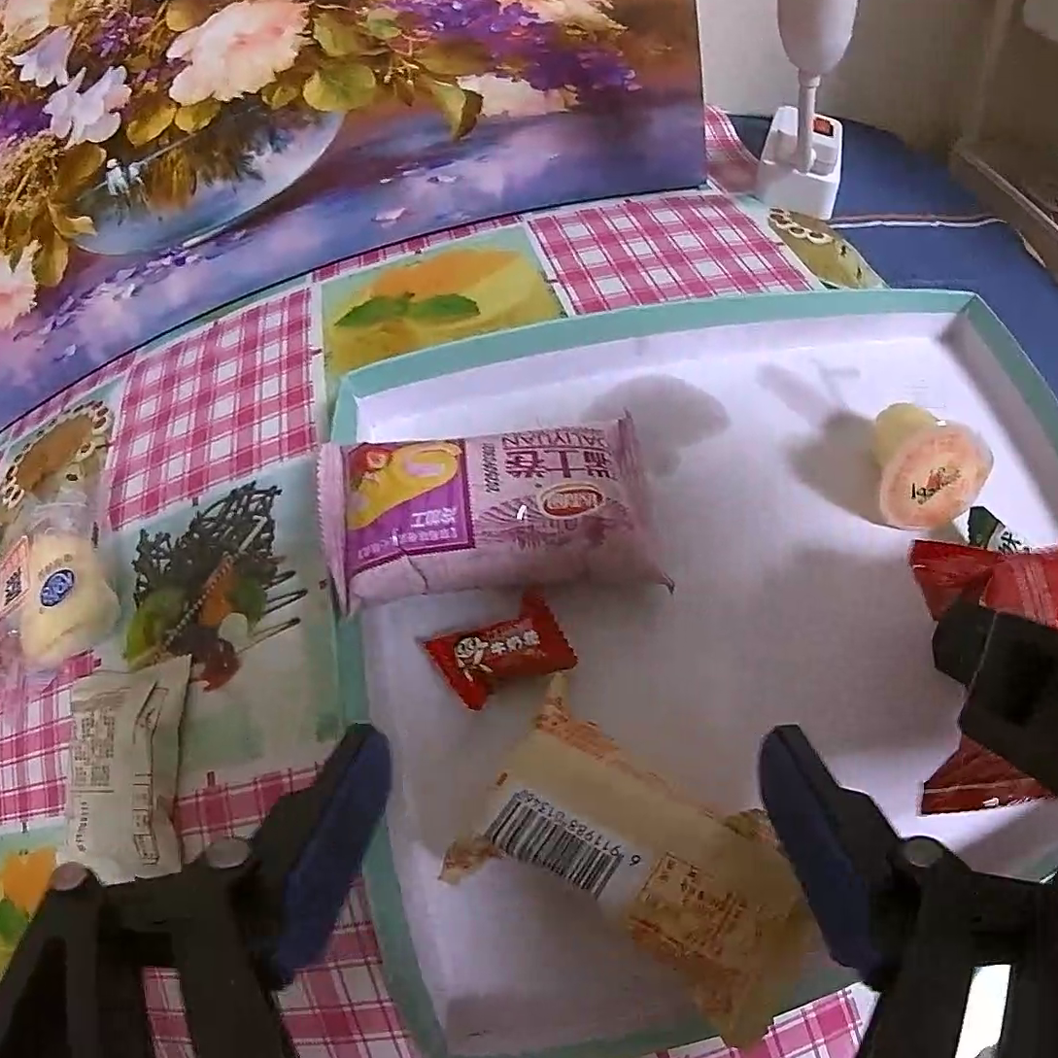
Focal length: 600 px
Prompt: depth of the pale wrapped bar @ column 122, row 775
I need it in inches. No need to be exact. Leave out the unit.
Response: 6

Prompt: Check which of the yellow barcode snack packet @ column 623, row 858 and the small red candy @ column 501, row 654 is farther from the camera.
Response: small red candy

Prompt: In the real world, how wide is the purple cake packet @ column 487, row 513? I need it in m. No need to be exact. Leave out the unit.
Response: 0.04

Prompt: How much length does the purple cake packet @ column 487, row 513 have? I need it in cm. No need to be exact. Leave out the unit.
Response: 9

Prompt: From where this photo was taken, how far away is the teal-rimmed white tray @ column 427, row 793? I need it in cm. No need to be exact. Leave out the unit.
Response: 17

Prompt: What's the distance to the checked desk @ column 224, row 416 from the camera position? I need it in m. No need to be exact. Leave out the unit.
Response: 0.24

